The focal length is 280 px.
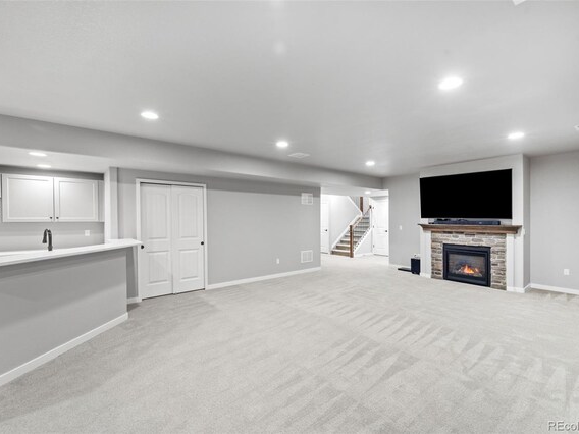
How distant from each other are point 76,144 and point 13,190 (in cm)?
185

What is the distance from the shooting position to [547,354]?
288cm

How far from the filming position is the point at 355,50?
1987 millimetres

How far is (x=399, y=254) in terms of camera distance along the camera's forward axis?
7.88 m

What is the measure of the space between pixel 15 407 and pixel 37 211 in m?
3.47

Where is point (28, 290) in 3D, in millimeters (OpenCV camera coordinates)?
(-2508, 709, 2646)

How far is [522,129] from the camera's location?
12.5ft

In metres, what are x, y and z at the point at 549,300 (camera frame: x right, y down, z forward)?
(4.42, 1.41, 4.76)

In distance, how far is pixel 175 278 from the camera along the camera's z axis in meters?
5.19

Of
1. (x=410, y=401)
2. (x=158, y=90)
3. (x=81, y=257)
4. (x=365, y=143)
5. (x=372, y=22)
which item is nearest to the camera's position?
(x=372, y=22)

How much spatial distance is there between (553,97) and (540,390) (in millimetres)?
2716

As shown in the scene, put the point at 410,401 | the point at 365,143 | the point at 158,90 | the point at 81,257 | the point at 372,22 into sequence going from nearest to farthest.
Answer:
the point at 372,22 < the point at 410,401 < the point at 158,90 < the point at 81,257 < the point at 365,143

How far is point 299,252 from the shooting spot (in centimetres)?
709

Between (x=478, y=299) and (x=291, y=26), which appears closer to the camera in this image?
(x=291, y=26)

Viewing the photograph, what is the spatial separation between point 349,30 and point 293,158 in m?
3.69

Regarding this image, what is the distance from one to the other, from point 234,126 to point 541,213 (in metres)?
6.03

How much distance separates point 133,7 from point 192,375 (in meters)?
2.77

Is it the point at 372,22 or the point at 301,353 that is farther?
the point at 301,353

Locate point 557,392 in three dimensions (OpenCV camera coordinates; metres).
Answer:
(2.15, 1.41, 2.25)

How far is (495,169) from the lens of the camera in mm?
5552

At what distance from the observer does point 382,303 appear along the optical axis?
4587mm

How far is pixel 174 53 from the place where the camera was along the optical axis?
2.01m
